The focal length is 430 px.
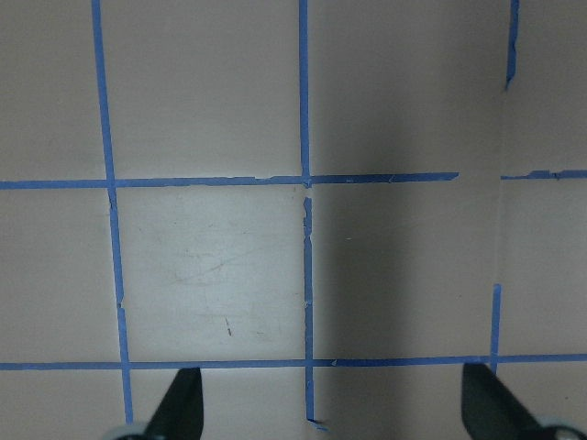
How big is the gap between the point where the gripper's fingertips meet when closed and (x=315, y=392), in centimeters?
43.7

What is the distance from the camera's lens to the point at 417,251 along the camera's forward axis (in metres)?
0.534

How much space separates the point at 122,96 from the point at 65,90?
2.68 inches

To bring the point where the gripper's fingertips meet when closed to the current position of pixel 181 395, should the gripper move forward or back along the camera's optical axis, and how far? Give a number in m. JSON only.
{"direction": "back", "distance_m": 0.036}

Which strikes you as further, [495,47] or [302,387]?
[302,387]

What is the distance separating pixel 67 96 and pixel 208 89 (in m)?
0.169

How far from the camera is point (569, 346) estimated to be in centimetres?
55.3

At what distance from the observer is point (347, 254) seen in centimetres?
53.5

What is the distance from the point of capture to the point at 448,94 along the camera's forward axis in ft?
1.659

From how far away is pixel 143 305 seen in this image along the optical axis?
54.6cm

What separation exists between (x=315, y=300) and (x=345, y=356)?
0.086 metres

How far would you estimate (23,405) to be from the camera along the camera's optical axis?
56.7 centimetres

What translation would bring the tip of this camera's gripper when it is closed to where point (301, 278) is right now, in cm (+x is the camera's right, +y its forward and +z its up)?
(-0.6, 38.0, -1.4)

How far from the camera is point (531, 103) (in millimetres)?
507

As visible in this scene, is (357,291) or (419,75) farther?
(357,291)

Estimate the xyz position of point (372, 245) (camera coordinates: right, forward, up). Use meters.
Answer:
(0.096, 0.533, -0.029)

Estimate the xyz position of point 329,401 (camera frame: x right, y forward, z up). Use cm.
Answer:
(4.5, 56.4, -23.8)

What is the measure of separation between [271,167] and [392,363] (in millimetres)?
299

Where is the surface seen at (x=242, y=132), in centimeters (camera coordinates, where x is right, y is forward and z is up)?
(-6.4, 51.3, 10.8)

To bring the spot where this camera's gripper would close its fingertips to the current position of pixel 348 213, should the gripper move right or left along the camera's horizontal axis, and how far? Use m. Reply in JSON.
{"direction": "right", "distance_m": 0.053}

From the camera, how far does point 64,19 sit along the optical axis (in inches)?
19.45

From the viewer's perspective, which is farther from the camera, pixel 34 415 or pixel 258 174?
pixel 34 415

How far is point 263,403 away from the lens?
566mm

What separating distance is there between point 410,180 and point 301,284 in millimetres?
188

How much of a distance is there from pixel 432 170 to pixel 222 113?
0.264 m
